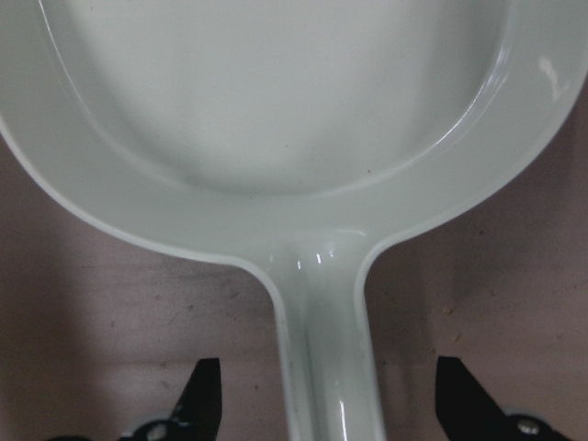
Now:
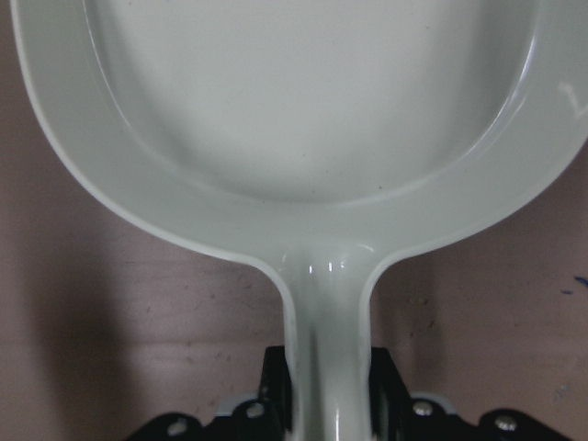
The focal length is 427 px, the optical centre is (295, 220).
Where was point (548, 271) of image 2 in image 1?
out of view
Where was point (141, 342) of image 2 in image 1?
[105, 363]
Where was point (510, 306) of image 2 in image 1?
[554, 316]
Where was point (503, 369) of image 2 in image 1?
[544, 392]
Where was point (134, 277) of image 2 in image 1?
[94, 284]
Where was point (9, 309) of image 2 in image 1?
out of view
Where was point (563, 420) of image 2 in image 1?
out of view
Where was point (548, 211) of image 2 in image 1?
out of view
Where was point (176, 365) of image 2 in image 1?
[148, 390]
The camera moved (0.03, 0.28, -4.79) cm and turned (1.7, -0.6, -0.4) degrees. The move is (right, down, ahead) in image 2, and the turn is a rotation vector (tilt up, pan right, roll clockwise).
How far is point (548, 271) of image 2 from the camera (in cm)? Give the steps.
Same point in image 1: out of view, so can't triangulate
Estimated depth ~ 24.8 cm
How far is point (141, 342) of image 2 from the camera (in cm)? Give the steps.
Same point in image 1: (105, 363)
Lens distortion: small
Without the rotation = (105, 363) rotated by (-1.7, 0.6, 0.4) degrees = (107, 375)
Disparity in x = 107 - 141 = -34 px
Pixels from centre = 107 - 295 = -188 px
Depth = (focal length * move right - pixels from centre * move ahead) / disparity = (427 * 0.03 - (-188) * (-4.79)) / (-34) = (12.81 - 900.52) / (-34) = -887.71 / (-34) = 26.1 cm
